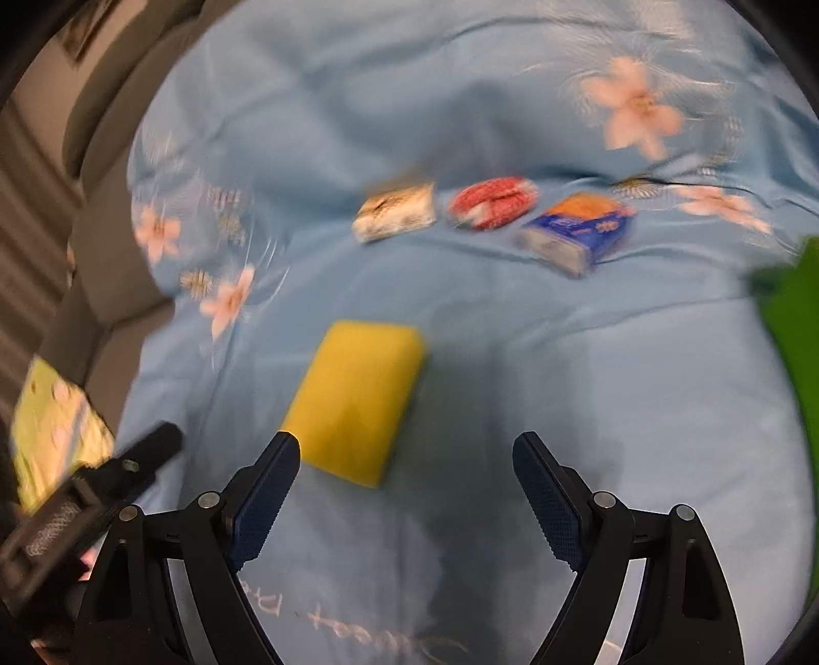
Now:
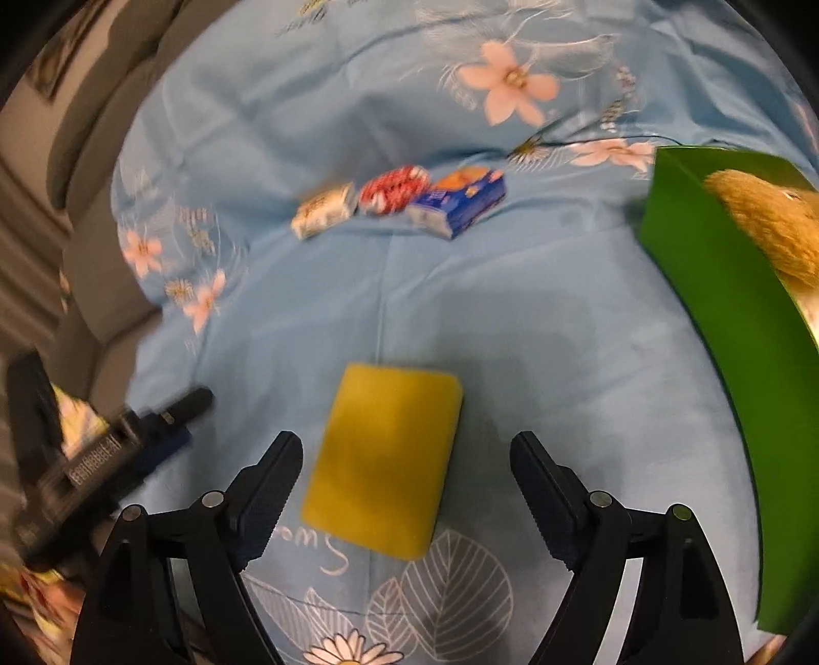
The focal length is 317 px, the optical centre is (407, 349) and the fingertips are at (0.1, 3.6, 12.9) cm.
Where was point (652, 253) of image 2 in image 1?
[774, 333]
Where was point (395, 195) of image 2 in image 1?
[502, 210]
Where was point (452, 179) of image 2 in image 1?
[573, 204]
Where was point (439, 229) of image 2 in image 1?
[567, 265]
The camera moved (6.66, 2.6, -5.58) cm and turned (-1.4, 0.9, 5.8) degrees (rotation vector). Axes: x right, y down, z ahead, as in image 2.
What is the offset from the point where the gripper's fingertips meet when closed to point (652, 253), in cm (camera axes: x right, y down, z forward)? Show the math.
In image 1: (774, 333)
Lens distortion: too large to triangulate
Estimated depth: about 14.8 cm
Right of the camera: about 15.5 cm
Down from the camera: about -6.1 cm
Offset = (right, down, depth) - fingertips = (15.5, -6.1, 14.8) - (0.1, 3.6, 12.9) = (15.4, -9.7, 1.9) cm
Between the fingers? no
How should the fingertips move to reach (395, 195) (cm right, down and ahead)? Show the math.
In image 1: (502, 210)
Lens distortion: too large to triangulate
Estimated depth: about 27.5 cm
Right of the camera: about -1.1 cm
Down from the camera: about -14.7 cm
Offset = (right, down, depth) - fingertips = (-1.1, -14.7, 27.5) - (0.1, 3.6, 12.9) = (-1.2, -18.3, 14.6) cm
Between the fingers? no
